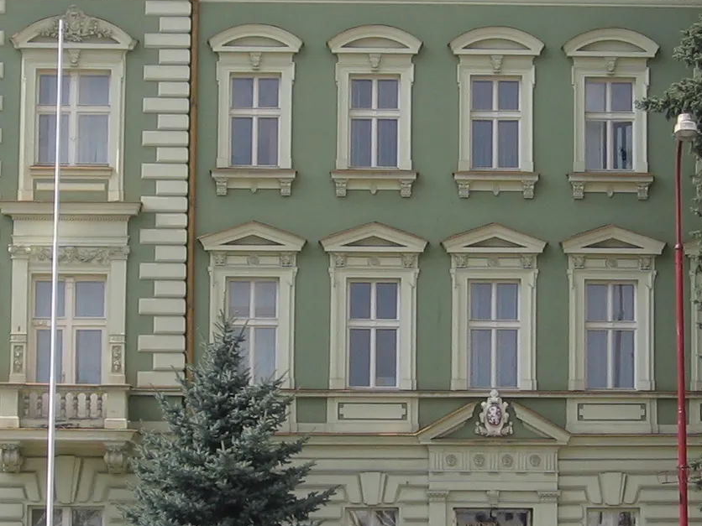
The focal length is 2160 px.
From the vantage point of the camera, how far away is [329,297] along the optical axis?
38641mm

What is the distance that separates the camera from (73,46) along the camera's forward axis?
127 feet

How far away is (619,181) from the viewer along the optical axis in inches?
1522

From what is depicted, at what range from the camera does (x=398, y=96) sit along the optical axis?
39.2m

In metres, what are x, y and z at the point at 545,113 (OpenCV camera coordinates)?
(3.51, -2.70, 38.97)

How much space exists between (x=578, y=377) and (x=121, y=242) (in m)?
8.48

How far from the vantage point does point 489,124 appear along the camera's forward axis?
3911cm

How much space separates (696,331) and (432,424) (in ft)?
16.4

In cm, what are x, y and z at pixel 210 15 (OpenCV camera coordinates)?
(-253, -446, 3912)

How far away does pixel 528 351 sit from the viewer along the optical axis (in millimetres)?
38481

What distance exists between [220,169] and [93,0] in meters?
3.79

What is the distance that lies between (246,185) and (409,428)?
5224mm

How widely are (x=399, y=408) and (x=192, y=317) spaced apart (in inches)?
157

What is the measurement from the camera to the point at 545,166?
127ft

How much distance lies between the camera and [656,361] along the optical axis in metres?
38.4

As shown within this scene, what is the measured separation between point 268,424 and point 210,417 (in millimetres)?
932

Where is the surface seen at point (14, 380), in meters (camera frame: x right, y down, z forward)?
(-5.85, 2.05, 37.92)

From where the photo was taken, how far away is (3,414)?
1478 inches
